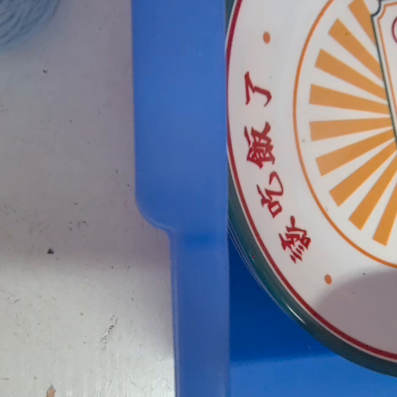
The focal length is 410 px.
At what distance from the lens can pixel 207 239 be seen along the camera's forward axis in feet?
0.300

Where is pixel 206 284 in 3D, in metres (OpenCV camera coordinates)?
(0.002, 0.018, 0.091)

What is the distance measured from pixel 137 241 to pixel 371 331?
0.105m

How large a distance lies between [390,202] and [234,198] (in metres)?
0.074

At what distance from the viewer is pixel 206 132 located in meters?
0.093

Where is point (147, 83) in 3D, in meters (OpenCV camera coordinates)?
(-0.010, -0.023, 0.093)

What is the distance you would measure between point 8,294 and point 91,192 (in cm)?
5.2

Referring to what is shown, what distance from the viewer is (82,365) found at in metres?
0.177

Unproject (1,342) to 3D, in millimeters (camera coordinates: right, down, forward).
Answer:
(-81, 57, 173)

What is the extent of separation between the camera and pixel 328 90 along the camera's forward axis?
0.167m

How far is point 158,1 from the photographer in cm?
9.4

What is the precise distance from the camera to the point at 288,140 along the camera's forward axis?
16.1cm

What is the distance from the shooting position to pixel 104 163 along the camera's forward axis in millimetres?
181

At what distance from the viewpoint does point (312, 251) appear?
159mm

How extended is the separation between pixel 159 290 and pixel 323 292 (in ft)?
0.235

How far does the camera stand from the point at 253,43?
15.3 centimetres

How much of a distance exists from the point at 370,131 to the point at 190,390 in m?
0.129

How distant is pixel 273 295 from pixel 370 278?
49 millimetres
